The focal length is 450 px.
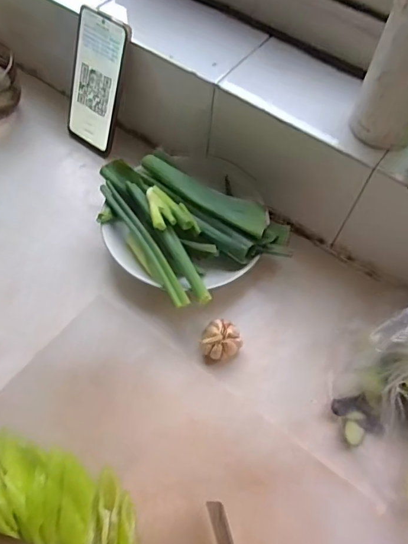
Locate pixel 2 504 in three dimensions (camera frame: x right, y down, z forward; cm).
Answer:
(-17.6, 20.2, 37.5)

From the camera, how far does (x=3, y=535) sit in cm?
38.0

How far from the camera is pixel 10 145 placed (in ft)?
2.09

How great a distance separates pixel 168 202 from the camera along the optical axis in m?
0.53

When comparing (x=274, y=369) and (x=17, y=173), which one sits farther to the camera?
(x=17, y=173)

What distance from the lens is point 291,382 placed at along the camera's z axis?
47.7 cm

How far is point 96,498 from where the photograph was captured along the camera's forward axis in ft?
1.29

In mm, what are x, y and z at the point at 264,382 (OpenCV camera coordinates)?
(65, 120, 478)

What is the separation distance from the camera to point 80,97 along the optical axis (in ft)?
1.99

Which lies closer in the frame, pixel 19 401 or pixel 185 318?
pixel 19 401

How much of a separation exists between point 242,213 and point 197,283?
0.336 ft

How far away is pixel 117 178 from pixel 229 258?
16.9 centimetres

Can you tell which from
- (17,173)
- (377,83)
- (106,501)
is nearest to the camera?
(106,501)

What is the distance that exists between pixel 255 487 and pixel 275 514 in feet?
0.10

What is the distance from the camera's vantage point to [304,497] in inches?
16.42

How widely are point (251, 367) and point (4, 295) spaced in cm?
29.6

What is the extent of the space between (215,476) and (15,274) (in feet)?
1.07

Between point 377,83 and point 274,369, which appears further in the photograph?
point 274,369

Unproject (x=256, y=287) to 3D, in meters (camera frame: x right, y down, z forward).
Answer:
(0.067, 0.020, 0.565)

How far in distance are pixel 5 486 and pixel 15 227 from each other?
0.32 m

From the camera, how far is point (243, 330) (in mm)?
515

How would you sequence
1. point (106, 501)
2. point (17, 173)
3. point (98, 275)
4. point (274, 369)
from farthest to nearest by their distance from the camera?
1. point (17, 173)
2. point (98, 275)
3. point (274, 369)
4. point (106, 501)

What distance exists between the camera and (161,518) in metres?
0.40
